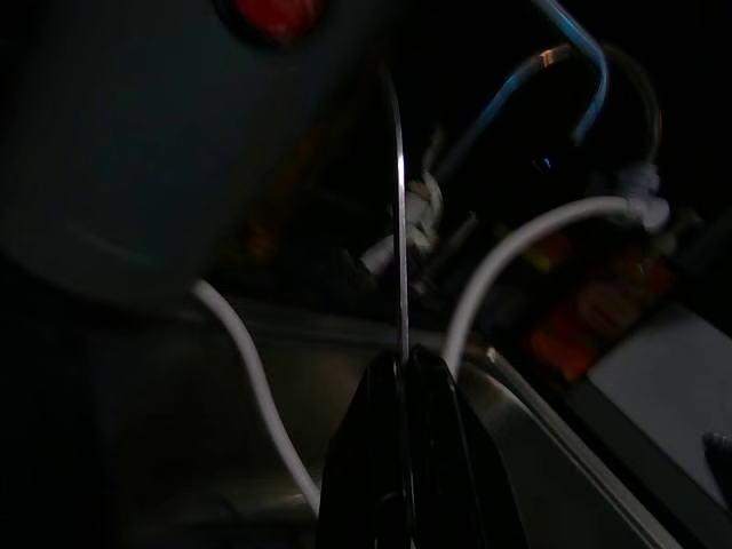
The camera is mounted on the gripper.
[request] am i right that the point at (285,87) is further from camera than the point at (371,249)
[reply] No.
[request] How much distance separates the camera from the point at (411,204)? (in meters)
[reply] The point at (411,204) sits about 0.400 m away.
[request] What's the depth of the point at (178,191) in this frame? (in meters)
[reply] It's roughly 0.197 m from the lens.
[request] Let me know the depth of the point at (174,261). (in meters)
[reply] Estimated at 0.217 m.
[request] distance from camera to the point at (316,259)? (in meters)
[reply] Looks like 0.421 m.
[request] Tell me how far into the scene the point at (358,292) sits, measured from the camera. (in meters)
[reply] The point at (358,292) sits about 0.430 m away.
[request] Based on this photo, what's the distance between the point at (316,259) and the point at (178,191)? (in meters)
[reply] They're about 0.227 m apart.
